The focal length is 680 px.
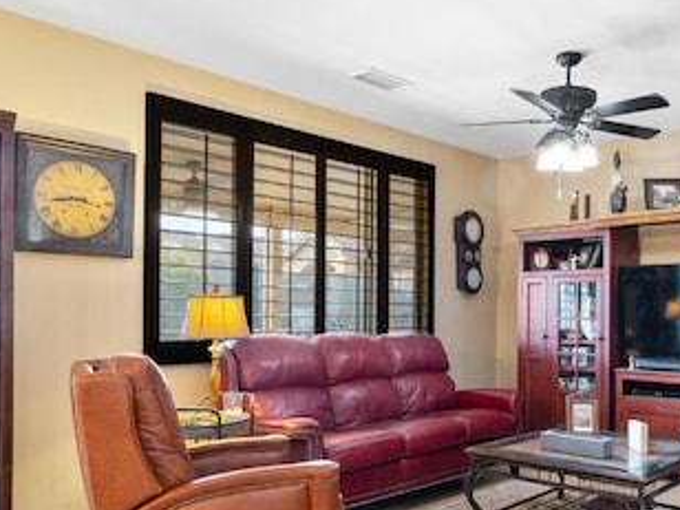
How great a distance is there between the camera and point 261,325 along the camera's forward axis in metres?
5.05

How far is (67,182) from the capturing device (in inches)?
165

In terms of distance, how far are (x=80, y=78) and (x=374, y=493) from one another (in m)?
2.93

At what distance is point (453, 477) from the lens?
4.48 meters

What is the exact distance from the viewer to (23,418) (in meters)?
3.96

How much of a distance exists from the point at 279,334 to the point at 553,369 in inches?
92.4

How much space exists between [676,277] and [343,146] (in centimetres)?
283

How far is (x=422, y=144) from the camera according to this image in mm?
6165

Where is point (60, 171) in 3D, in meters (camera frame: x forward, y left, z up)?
(4.19, 1.51, 0.45)

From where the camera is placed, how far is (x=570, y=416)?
374 centimetres

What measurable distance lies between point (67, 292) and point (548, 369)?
3660mm

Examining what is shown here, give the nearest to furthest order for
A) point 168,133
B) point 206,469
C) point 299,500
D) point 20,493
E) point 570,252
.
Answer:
point 299,500 < point 206,469 < point 20,493 < point 168,133 < point 570,252

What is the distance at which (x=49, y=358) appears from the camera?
13.4 feet

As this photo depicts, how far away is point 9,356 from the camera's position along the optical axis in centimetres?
363

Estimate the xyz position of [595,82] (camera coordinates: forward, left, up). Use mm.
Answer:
(4491, -1726, 1161)

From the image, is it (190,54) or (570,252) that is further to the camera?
(570,252)

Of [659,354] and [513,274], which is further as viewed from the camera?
[513,274]

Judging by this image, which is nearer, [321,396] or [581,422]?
[581,422]

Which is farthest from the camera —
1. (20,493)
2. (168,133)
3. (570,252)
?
(570,252)

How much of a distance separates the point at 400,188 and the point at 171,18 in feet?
8.44

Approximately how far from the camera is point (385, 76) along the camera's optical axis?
15.3 feet

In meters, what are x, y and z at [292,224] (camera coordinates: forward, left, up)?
(5.30, 0.32, 0.22)

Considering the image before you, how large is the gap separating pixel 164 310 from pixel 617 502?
310cm
